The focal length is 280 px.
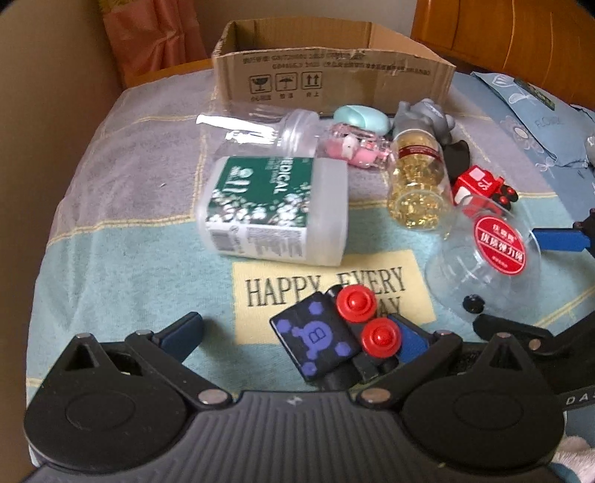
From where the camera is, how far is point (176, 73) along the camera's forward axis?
33.4 centimetres

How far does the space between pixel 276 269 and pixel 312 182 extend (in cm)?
5.3

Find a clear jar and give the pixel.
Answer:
(260, 130)

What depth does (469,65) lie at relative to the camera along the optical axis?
0.580m

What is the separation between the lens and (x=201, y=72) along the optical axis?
31.6 cm

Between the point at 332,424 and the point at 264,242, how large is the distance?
100 mm

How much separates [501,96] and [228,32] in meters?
0.740

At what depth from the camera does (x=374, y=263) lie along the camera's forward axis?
0.523ft

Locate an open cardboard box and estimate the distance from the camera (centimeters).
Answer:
[334,74], 20.3 centimeters

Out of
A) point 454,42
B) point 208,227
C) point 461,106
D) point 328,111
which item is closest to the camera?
point 208,227

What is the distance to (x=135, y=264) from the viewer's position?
15.3 cm

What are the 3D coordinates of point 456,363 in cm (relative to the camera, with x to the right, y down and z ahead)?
(5.6, 4.1, 7.5)

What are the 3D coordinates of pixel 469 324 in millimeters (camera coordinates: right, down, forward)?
(107, 48, 135)

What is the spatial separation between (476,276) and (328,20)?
1.401 ft

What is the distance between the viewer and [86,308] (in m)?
0.134

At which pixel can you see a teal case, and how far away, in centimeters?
[360,119], 20.2 centimeters

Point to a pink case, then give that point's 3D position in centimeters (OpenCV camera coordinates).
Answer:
(356, 148), at (4.8, -7.3, 19.2)

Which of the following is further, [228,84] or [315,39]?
[315,39]

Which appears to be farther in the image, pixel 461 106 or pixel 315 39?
pixel 315 39

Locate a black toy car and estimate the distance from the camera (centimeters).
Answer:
[334, 334], 11.1 centimeters

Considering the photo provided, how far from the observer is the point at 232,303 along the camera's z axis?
5.71 inches

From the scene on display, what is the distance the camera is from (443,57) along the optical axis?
22.73 inches
